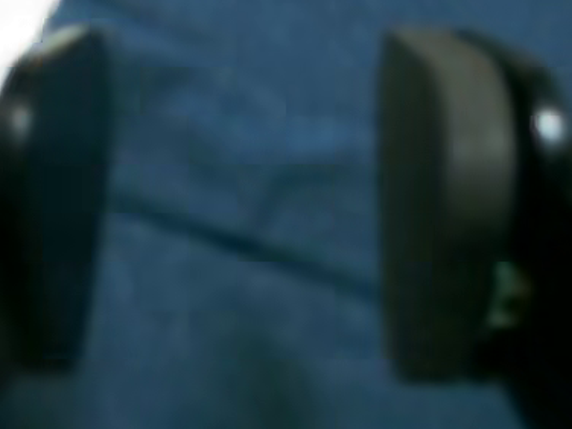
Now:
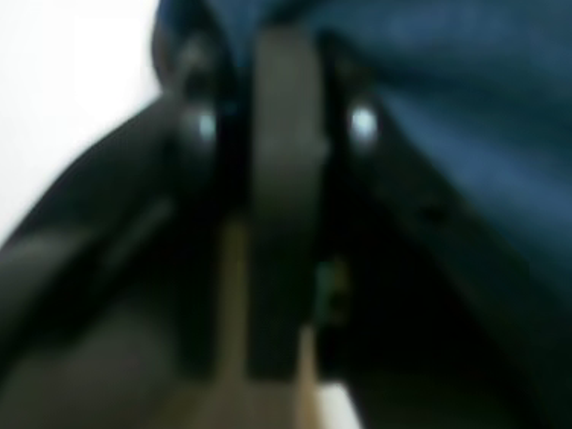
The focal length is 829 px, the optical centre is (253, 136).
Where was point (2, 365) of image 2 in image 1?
on the gripper
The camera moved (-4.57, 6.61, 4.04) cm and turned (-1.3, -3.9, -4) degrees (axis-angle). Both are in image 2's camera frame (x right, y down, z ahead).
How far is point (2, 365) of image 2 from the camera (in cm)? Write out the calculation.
In image 1: it moves with the camera, so can't triangulate
Depth by eye ≈ 6.4 cm
